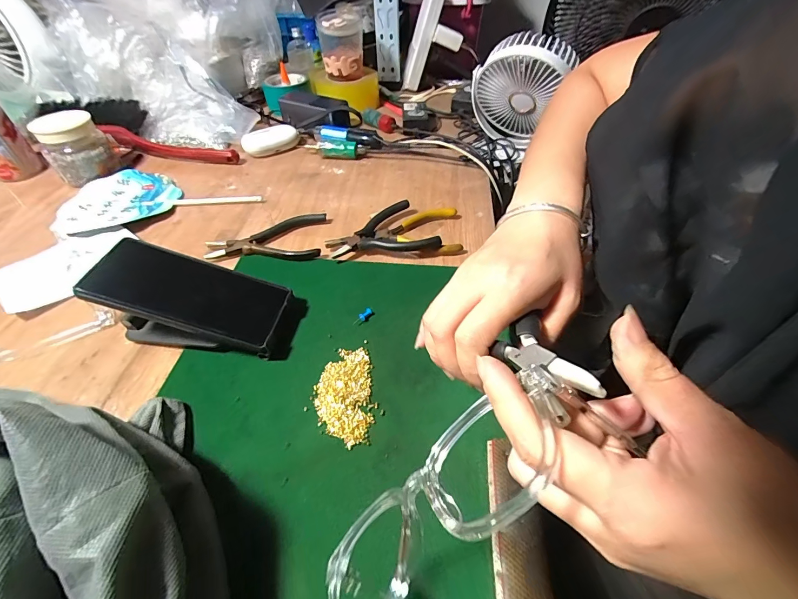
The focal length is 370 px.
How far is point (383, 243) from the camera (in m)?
0.430
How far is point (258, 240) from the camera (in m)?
0.447
